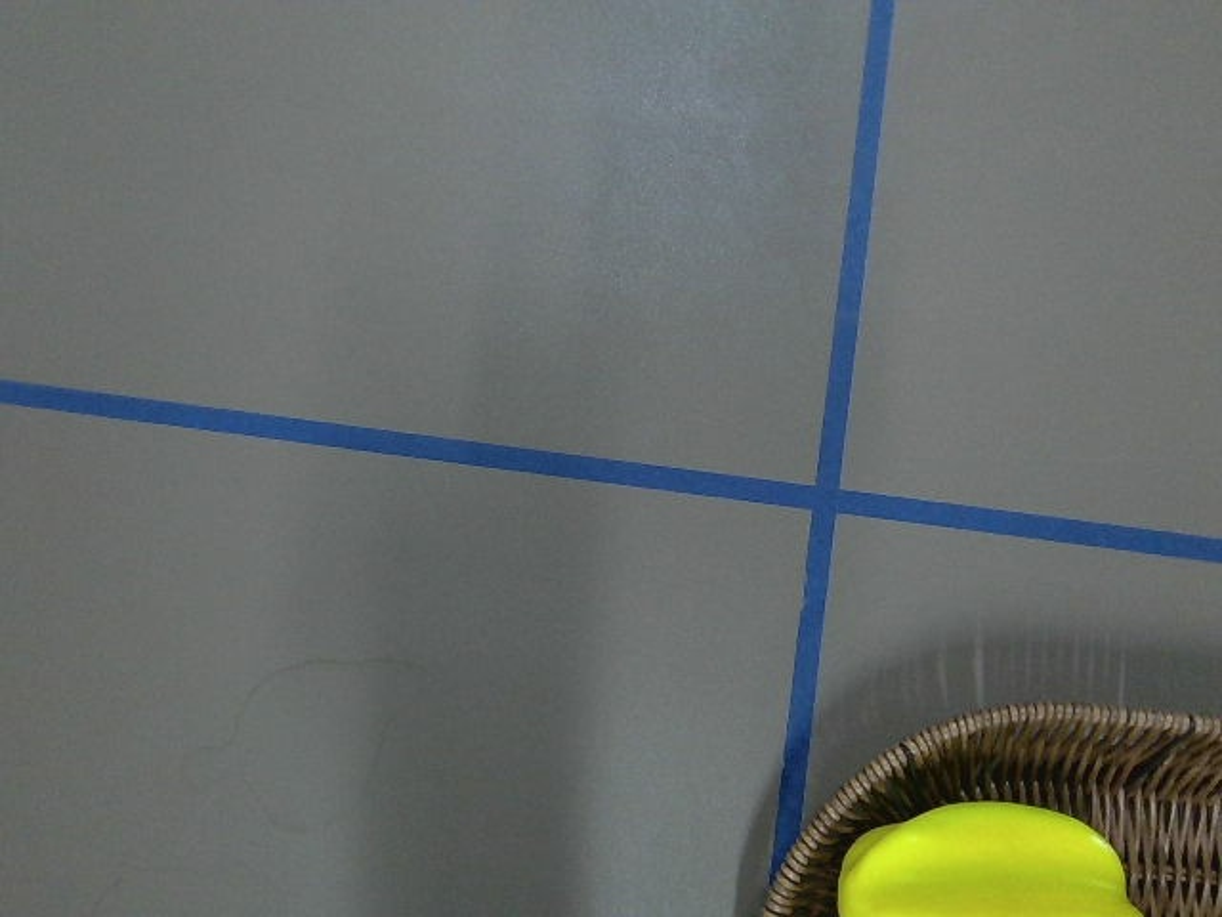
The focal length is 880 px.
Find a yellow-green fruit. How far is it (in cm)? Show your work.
Location: (965, 858)
Edges: (844, 859), (1119, 859)
Size in the image = 1119 - 844 = 275 px
True size ≈ 9.7 cm
Depth = focal length * true size / size in the image = 880 * 9.7 / 275 = 31.0 cm
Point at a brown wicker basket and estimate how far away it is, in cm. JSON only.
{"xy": [1131, 772], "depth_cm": 34.1}
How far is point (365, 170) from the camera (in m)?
0.386
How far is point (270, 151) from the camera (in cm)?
38.8
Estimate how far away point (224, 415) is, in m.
0.377
